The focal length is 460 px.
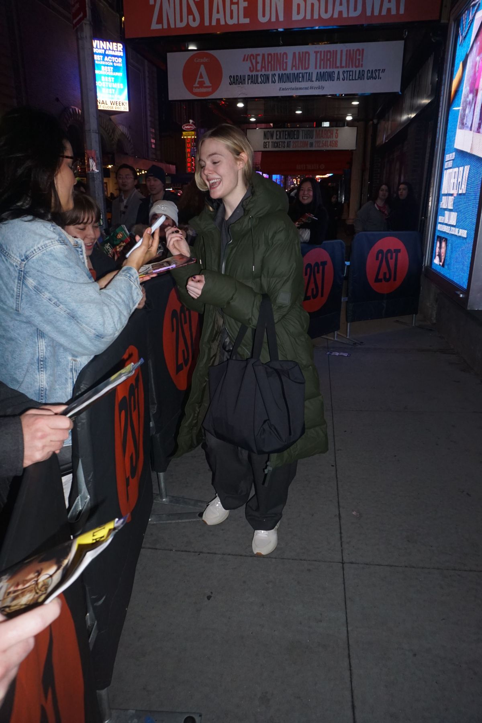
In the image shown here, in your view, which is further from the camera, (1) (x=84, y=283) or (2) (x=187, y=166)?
(2) (x=187, y=166)

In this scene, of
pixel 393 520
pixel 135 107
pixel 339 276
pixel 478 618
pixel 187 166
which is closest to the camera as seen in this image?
pixel 478 618

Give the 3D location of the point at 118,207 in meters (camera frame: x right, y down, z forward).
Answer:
(-1.76, -2.21, 6.66)

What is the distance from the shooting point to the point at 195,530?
281 centimetres

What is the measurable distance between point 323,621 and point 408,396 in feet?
9.27

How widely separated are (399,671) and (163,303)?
217 cm

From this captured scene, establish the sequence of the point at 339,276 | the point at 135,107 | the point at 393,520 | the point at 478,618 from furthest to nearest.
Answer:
the point at 135,107
the point at 339,276
the point at 393,520
the point at 478,618

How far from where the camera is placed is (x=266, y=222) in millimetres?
2244

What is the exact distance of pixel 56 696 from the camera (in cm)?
108

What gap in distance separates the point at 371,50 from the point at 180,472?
750cm

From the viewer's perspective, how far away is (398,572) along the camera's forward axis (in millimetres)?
2443

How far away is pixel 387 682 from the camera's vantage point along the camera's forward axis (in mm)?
1888

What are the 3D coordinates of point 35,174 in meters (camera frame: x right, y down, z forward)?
(-0.68, -0.61, 1.52)

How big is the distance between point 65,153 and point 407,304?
6307 mm

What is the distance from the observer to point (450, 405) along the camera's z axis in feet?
14.2

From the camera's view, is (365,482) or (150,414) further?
(365,482)

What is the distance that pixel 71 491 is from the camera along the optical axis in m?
1.43

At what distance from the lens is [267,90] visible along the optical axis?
7.83 metres

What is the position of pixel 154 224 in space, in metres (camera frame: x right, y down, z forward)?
(-0.36, -0.57, 1.91)

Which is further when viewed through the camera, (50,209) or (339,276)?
(339,276)

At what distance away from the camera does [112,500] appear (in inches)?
63.4

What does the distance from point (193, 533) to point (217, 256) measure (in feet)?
5.35

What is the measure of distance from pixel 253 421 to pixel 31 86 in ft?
43.1
